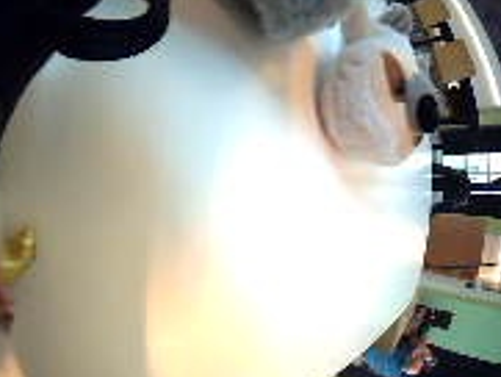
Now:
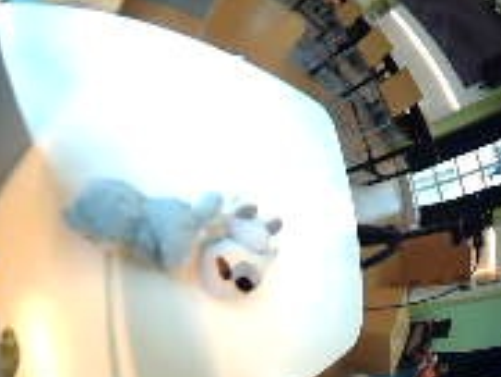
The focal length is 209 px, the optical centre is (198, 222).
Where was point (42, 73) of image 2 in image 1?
out of view
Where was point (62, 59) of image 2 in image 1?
out of view
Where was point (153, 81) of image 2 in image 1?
out of view
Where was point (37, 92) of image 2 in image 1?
out of view
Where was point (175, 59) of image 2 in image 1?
out of view
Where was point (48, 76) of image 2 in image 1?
out of view
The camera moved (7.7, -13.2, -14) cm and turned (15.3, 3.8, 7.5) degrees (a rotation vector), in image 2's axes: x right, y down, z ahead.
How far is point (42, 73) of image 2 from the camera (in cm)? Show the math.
Match in image 1: out of view, so can't triangulate
Depth by eye ≈ 23.6 cm
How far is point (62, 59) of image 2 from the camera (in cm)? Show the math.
Match in image 1: out of view, so can't triangulate
Depth by eye ≈ 25.1 cm
